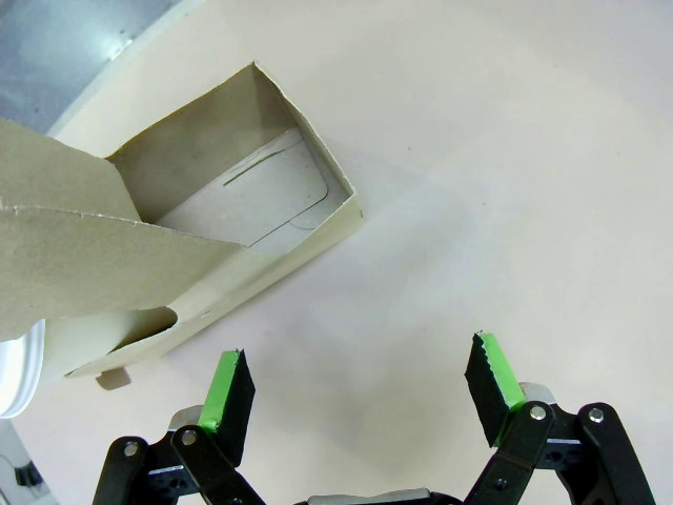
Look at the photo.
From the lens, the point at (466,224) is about 23.1cm away.
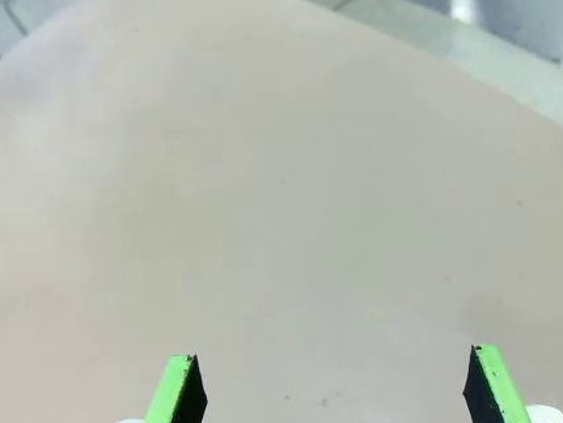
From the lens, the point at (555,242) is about 31.0cm away.
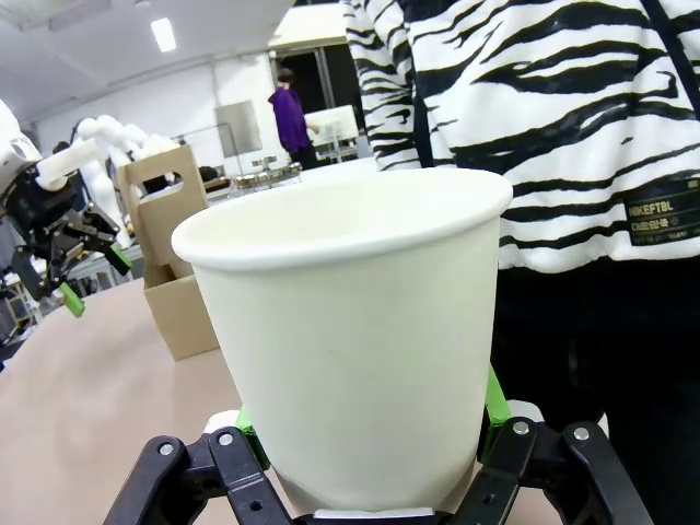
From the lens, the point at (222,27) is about 398.2cm away.
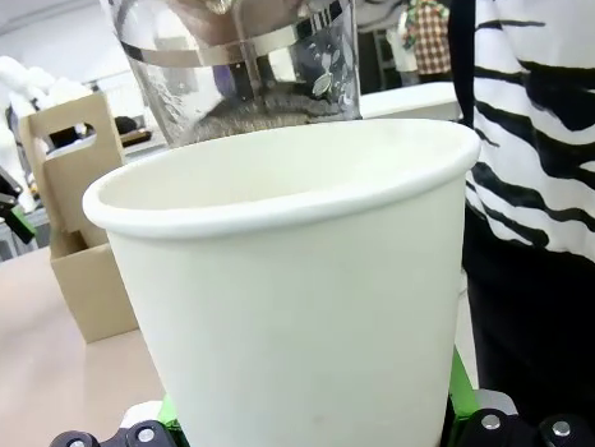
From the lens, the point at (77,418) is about 30.3cm away.
